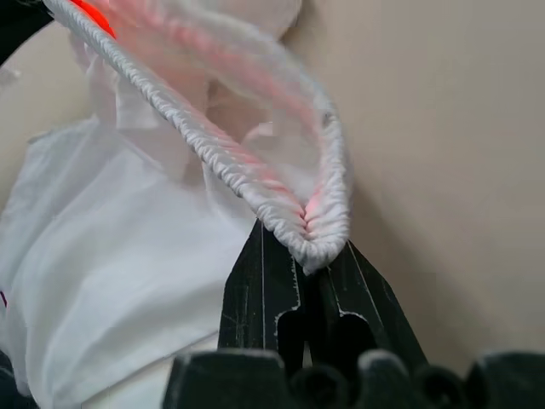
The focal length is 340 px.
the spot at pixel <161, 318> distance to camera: 14.9 centimetres
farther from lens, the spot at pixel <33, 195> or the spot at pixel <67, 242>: The spot at pixel <33, 195>
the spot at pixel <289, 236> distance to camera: 6.5 centimetres
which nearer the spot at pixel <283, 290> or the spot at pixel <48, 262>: The spot at pixel <283, 290>
